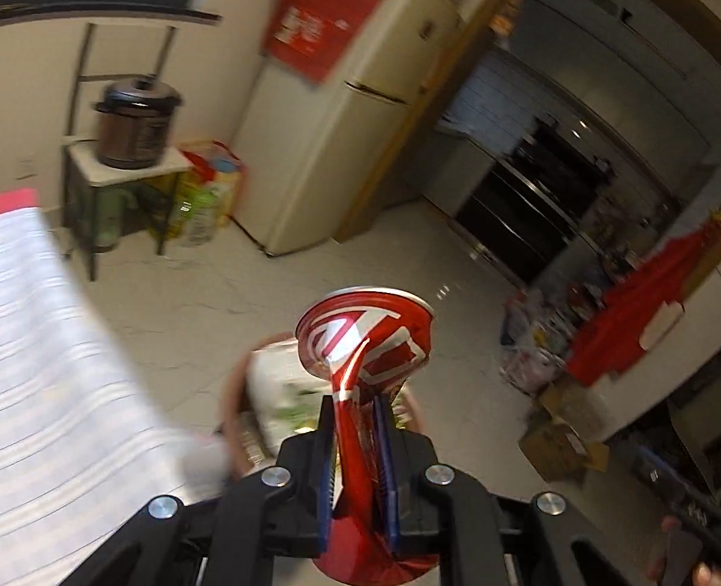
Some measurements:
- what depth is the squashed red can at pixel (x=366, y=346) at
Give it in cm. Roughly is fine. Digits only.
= 12
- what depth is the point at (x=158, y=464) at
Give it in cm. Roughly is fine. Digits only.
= 21
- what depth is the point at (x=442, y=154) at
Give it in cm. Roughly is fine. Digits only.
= 276
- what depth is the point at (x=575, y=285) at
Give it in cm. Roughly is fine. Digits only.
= 230
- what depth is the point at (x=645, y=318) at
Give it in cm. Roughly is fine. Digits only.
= 134
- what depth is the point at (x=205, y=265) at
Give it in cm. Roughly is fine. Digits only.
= 143
